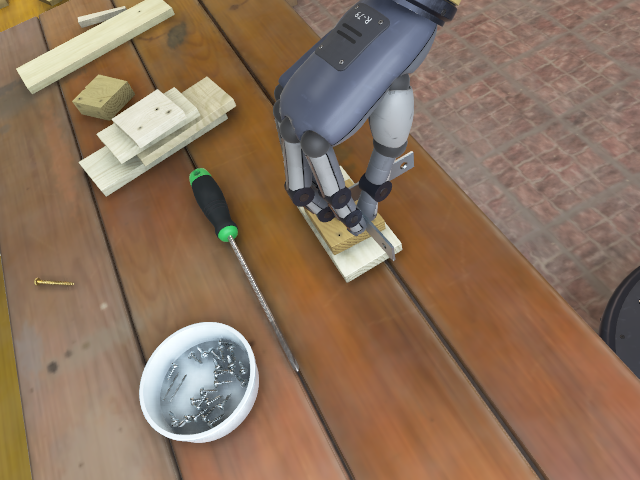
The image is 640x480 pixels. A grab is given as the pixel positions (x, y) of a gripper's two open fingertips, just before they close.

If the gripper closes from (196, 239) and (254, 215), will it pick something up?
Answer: Yes

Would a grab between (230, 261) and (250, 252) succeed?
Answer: Yes

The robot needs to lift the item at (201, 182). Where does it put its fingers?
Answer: [[206, 235], [245, 225]]

